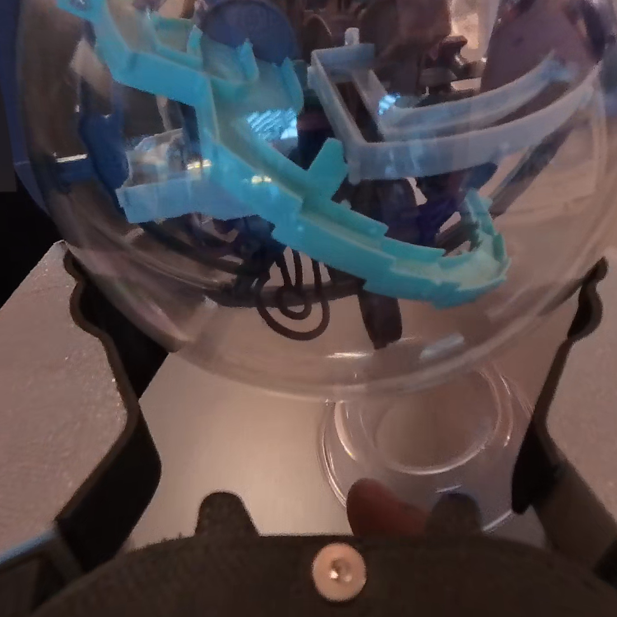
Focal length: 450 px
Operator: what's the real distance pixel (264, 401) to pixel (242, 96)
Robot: approx 22.2cm
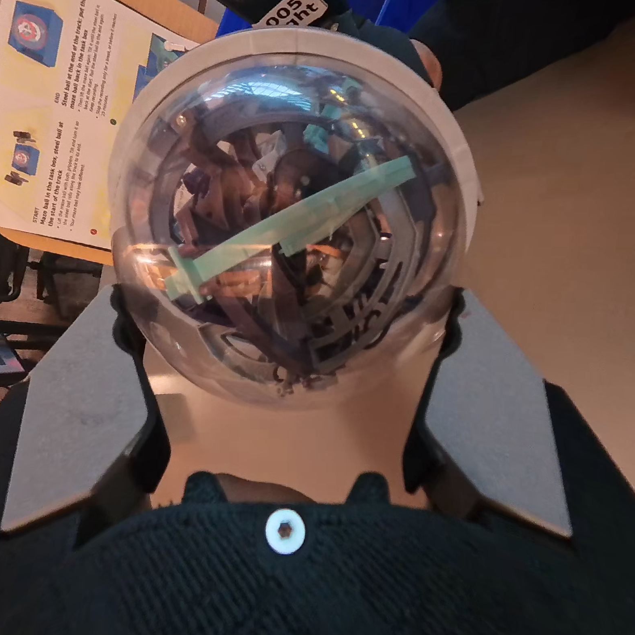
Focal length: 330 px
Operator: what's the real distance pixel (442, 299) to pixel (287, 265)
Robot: approx 5.8cm
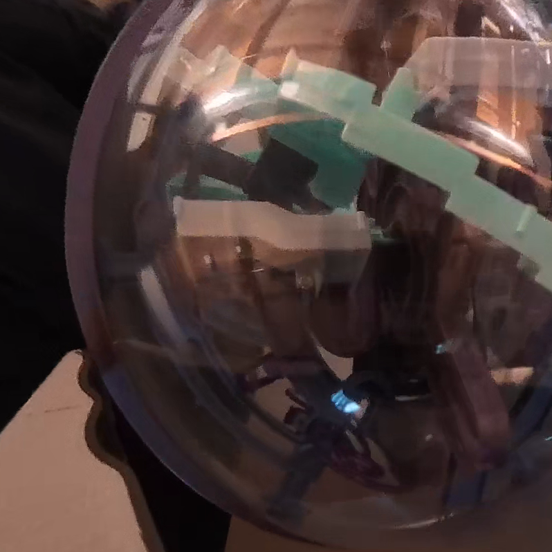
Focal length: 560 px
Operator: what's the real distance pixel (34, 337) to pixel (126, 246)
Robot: approx 28.7cm
